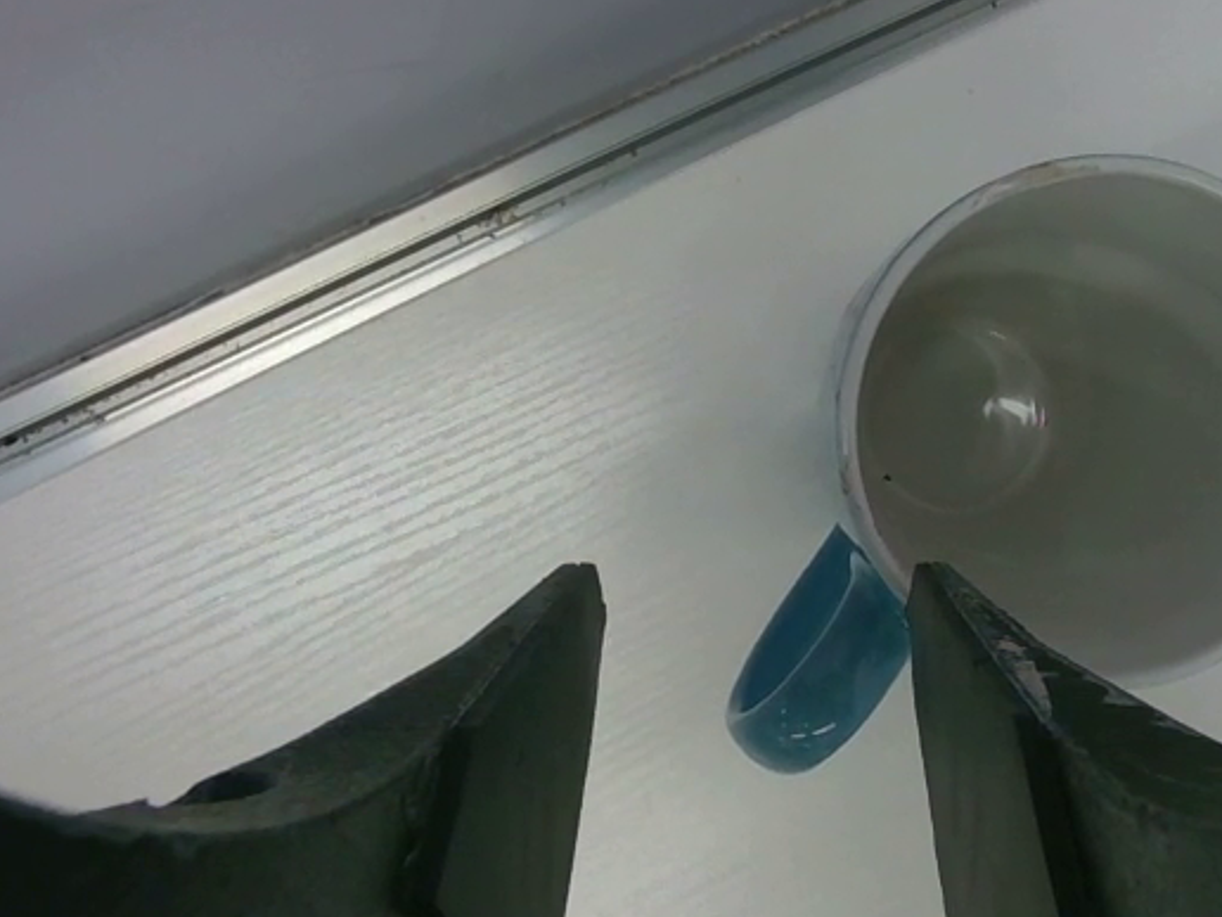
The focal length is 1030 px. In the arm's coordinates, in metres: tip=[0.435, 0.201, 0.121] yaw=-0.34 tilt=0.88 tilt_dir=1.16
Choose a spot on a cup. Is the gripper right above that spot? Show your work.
Cup: pixel (1137, 444)
Spot straight below the gripper: (721, 530)
Offset right in the picture ≈ 0.078 m
Offset up in the picture ≈ 0.020 m
Picture right, in the arm's axes = (cos(yaw), sin(yaw)) = (cos(-0.34), sin(-0.34)) = (0.943, -0.333)
Picture up, in the arm's axes = (-sin(yaw), cos(yaw)) = (0.333, 0.943)
Move = offset right × picture right + offset up × picture up = 0.078 × (0.943, -0.333) + 0.020 × (0.333, 0.943) = (0.080, -0.007) m
Target = tip + move = (0.435, 0.201) + (0.080, -0.007) = (0.515, 0.194) m
Length of the move = √(0.080² + (-0.007)²) = 0.080 m
Lined up (within 0.02 m)? 0.080 ≥ 0.02, so no
